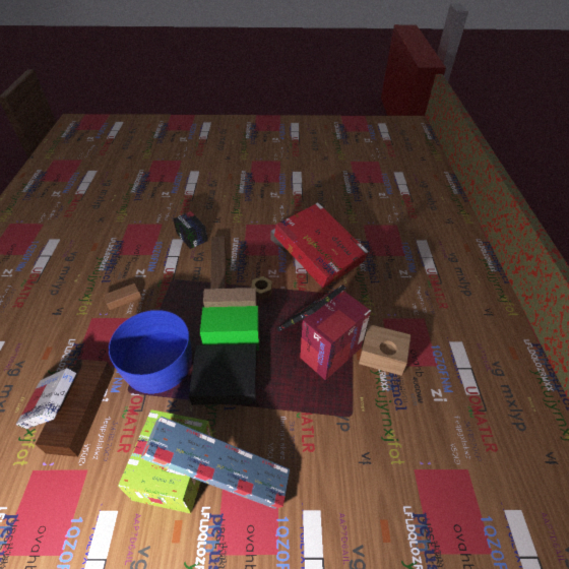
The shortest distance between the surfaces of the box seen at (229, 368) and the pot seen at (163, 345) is 0.6 centimetres.
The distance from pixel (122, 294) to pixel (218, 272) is 18.5 centimetres.
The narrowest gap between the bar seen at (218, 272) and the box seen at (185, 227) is 1.1 centimetres.
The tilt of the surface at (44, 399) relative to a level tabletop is 37°.
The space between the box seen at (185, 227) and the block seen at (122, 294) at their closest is 14.3 centimetres.
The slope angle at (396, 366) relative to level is 89°.
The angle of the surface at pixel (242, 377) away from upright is 90°.
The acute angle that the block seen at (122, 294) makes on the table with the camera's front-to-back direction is 59°.
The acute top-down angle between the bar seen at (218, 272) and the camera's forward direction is 7°.
